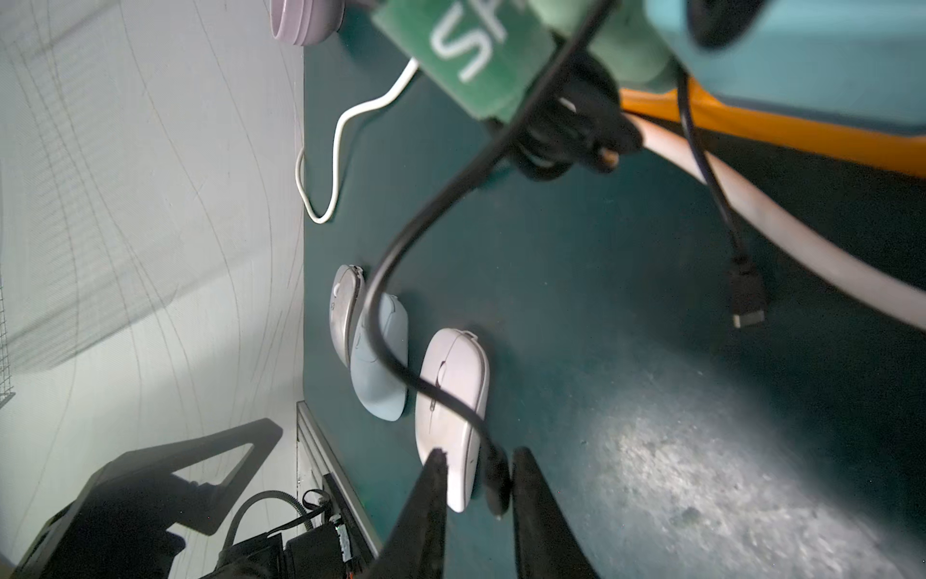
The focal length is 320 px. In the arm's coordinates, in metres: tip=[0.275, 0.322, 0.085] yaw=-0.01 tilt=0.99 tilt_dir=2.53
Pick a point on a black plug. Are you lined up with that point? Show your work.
Black plug: at (747, 288)
Spot straight below the gripper: (611, 410)
Error right in the picture ≈ 0.049 m
Error up in the picture ≈ 0.049 m
Picture right, in the arm's axes = (cos(yaw), sin(yaw)) = (cos(-0.01), sin(-0.01)) = (1.000, -0.010)
Picture up, in the arm's axes = (-sin(yaw), cos(yaw)) = (0.010, 1.000)
Move = error right * picture right + error up * picture up = 0.049 * (1.000, -0.010) + 0.049 * (0.010, 1.000) = (0.049, 0.049) m
Target = tip + move = (0.275, 0.322) + (0.049, 0.049) = (0.324, 0.371) m
Distance to move = sqrt(0.049^2 + 0.049^2) = 0.069 m
Lined up (within 0.02 m)? 0.069 >= 0.02, so no
